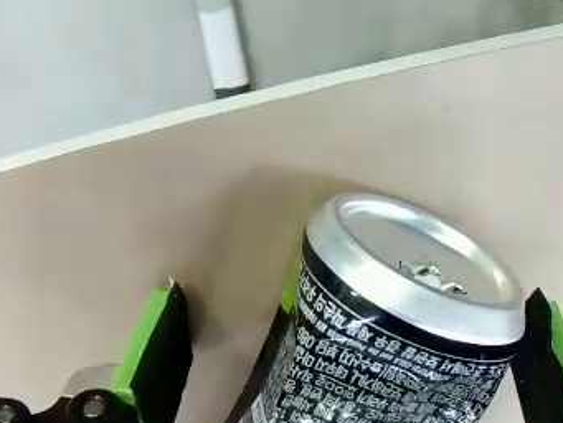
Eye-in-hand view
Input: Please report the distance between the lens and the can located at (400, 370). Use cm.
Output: 10.5 centimeters
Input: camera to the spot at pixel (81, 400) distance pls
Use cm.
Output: 10.1 centimeters
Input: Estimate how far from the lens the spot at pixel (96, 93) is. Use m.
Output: 0.976 meters
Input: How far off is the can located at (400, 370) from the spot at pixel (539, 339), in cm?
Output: 3.8 centimeters
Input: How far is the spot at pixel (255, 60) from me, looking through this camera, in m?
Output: 0.965 meters
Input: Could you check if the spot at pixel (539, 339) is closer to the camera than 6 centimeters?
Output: no
